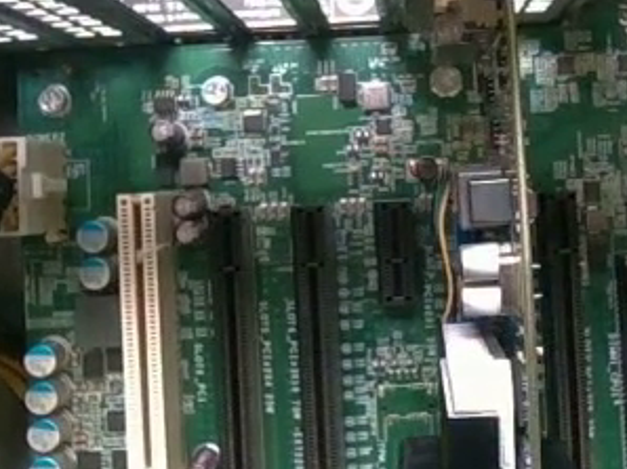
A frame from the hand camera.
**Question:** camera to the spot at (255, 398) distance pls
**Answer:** 21.8 cm

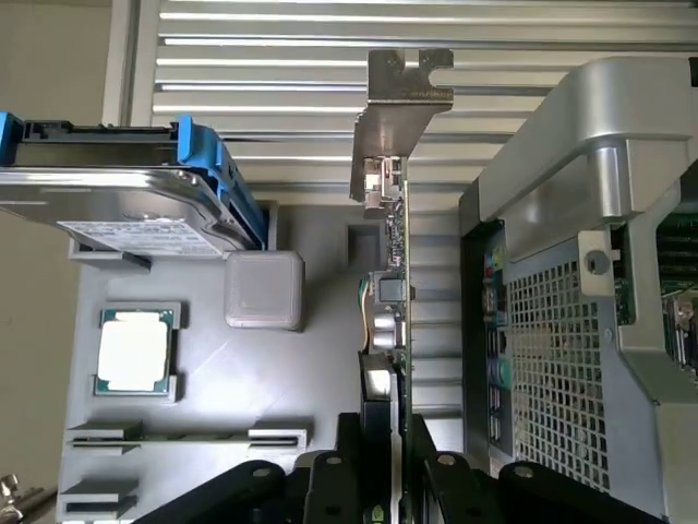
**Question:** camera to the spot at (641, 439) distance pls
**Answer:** 13.5 cm

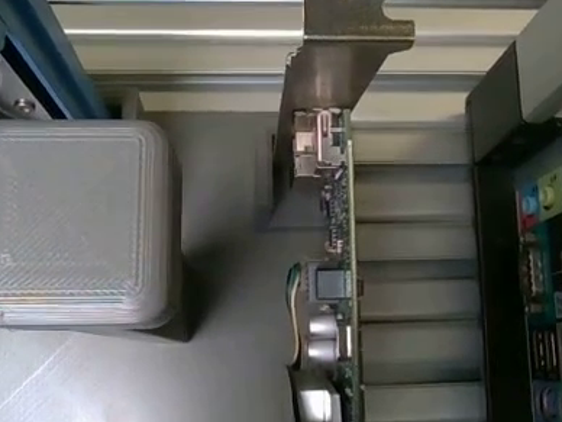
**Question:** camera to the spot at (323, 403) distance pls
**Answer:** 13.1 cm

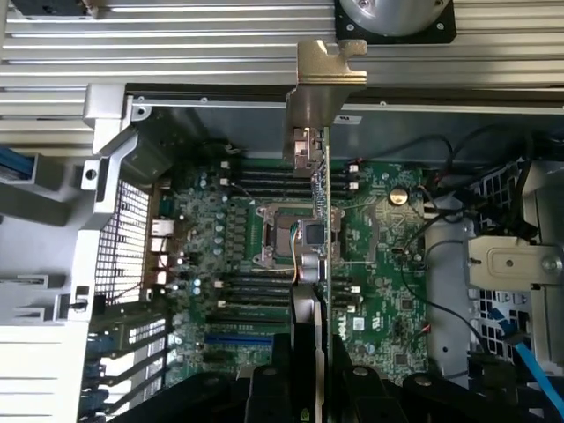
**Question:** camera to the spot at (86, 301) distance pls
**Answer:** 24.5 cm

